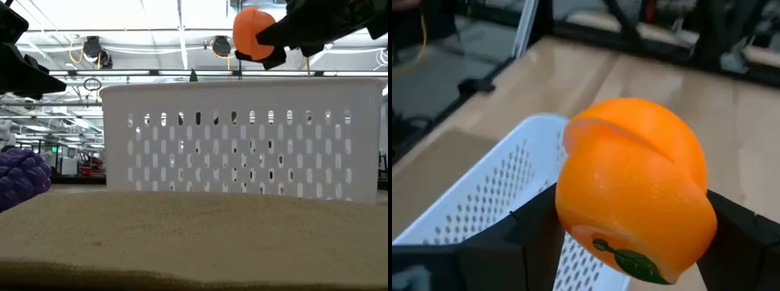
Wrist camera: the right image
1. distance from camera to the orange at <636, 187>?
6.8 cm
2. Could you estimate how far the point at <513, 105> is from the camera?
40.6 cm
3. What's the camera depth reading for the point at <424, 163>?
31.2 cm
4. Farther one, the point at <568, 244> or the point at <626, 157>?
The point at <568, 244>
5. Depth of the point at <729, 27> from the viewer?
31.3 cm
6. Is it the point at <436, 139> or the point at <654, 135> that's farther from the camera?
The point at <436, 139>
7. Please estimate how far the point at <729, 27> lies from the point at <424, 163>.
40.2 cm
